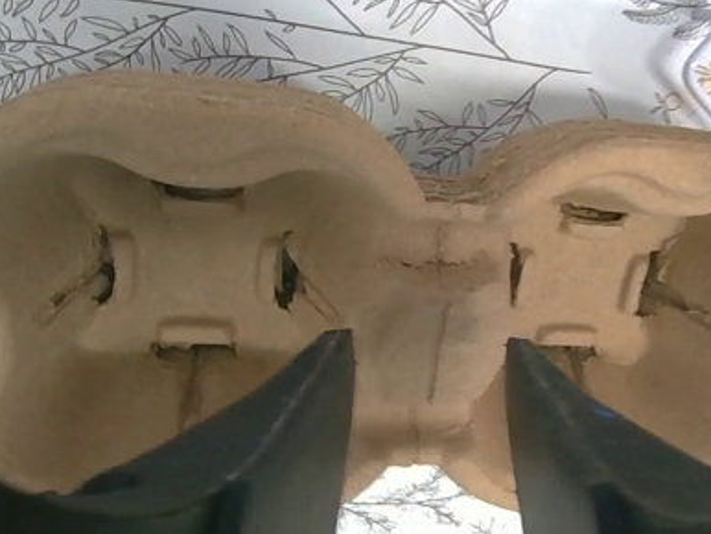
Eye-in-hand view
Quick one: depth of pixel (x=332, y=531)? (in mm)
126 mm, roughly.
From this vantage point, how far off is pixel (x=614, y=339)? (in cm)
Pixel (x=614, y=339) sits about 21.5 cm away.
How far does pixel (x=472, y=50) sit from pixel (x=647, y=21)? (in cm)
Looks like 5.5 cm.
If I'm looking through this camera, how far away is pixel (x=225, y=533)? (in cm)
The depth is 6.4 cm.
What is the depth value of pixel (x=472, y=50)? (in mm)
It's about 205 mm away.
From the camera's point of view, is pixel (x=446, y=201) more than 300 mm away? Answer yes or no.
no
